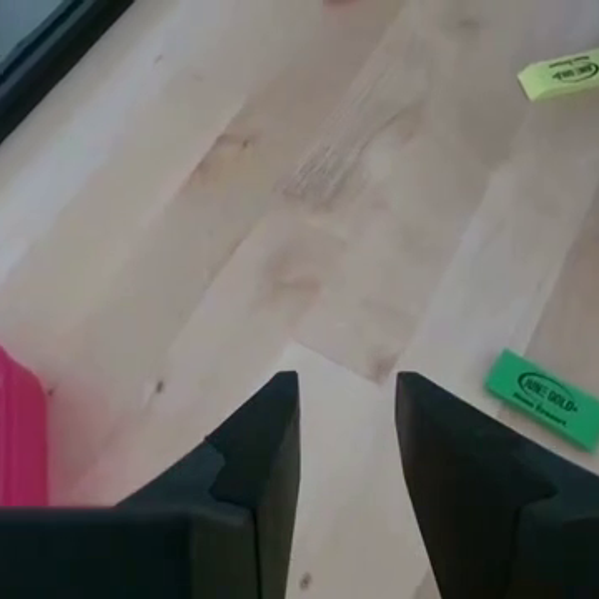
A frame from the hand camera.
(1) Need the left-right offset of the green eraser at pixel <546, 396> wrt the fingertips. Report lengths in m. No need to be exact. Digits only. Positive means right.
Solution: 0.09
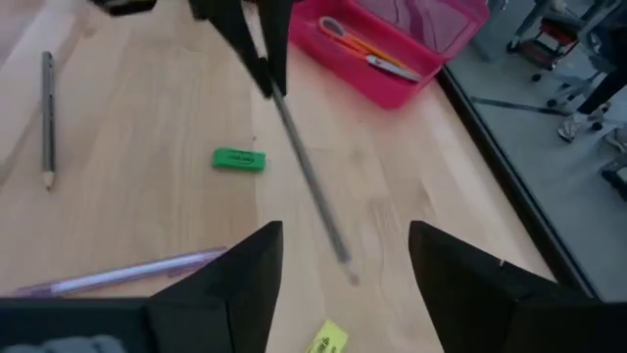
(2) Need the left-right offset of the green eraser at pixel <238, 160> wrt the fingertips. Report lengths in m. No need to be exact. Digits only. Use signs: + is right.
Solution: -0.08
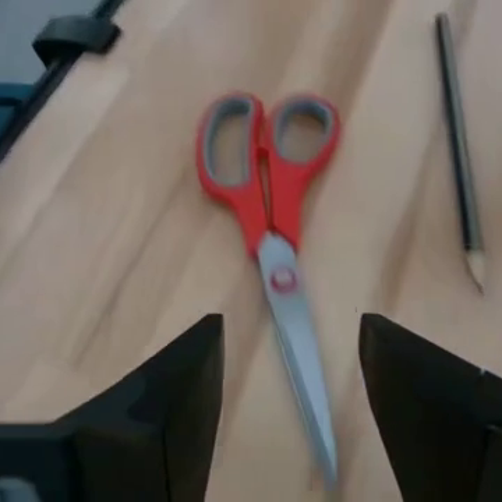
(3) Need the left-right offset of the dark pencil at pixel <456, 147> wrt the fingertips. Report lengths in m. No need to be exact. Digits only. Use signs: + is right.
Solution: 0.09
